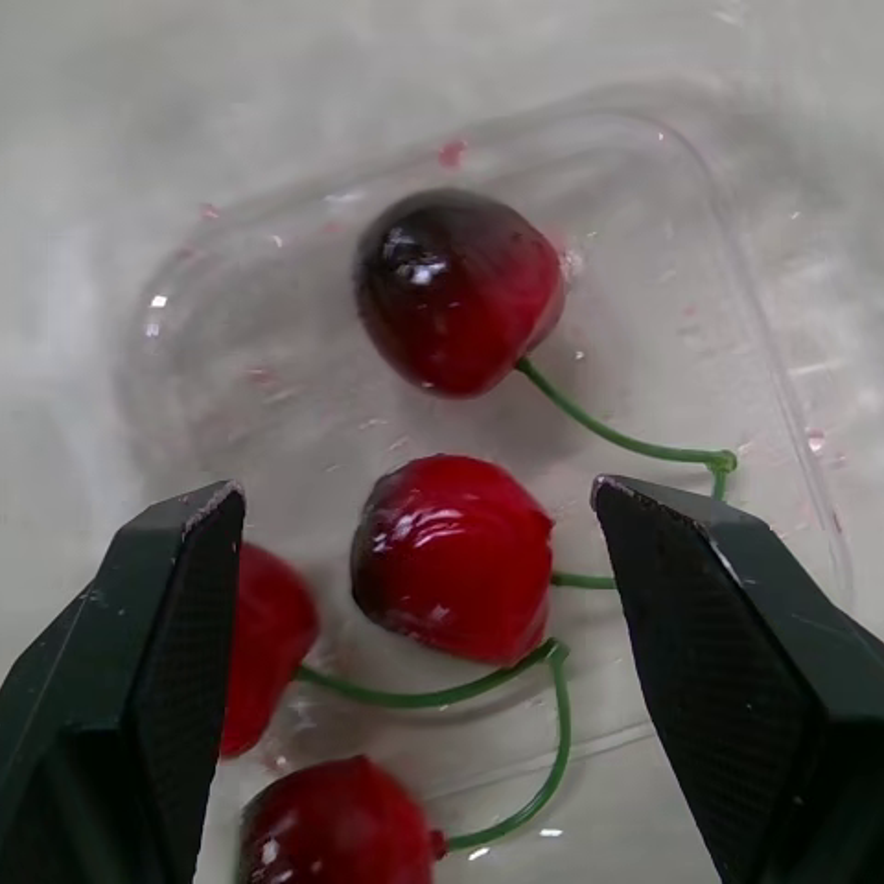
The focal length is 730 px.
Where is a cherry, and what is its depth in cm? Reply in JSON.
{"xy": [453, 558], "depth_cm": 9.6}
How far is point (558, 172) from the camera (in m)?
0.125
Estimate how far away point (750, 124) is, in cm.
12.1
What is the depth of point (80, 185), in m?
0.135
